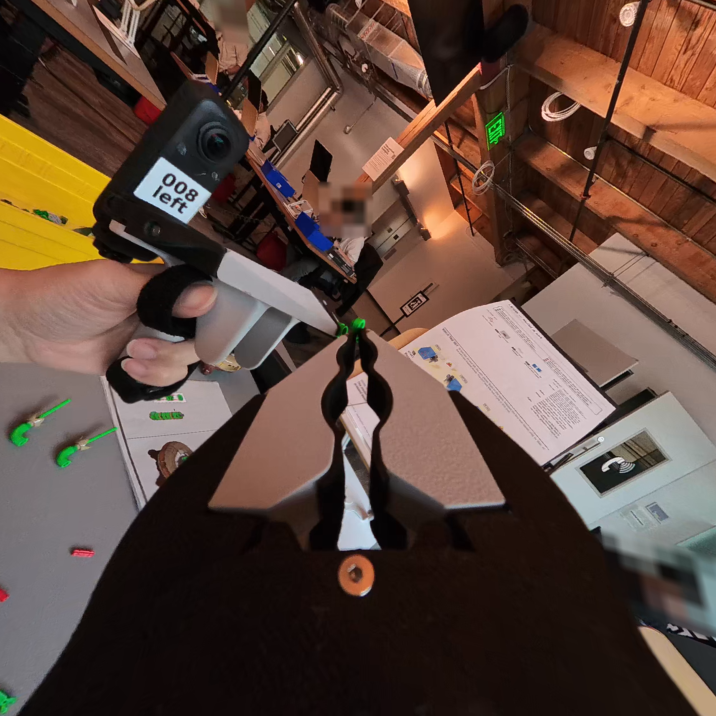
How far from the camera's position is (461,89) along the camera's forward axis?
3058mm

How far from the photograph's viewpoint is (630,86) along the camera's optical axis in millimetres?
2462

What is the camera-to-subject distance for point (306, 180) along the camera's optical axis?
2560mm

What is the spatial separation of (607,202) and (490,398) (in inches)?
171.28

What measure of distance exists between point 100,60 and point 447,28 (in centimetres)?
272.8

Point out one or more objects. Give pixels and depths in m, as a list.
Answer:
- stand [511,374]: 0.528 m
- open instruction booklet [168,421]: 0.425 m
- yellow bin [33,183]: 0.476 m

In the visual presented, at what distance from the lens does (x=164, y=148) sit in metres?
0.188

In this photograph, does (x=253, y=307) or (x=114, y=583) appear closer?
(x=114, y=583)

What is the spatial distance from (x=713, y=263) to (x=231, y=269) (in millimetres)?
4630

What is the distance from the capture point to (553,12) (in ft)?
8.826

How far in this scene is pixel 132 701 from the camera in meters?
0.039

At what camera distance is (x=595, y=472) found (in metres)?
3.512

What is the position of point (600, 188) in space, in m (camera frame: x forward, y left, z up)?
(3.535, -2.778, 1.941)

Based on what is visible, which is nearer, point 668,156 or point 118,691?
point 118,691

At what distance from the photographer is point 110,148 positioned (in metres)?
2.452

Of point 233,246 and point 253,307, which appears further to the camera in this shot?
point 233,246

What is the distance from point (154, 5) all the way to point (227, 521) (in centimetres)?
693.5

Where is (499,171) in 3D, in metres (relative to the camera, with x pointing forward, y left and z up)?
(4.385, -2.007, 2.632)
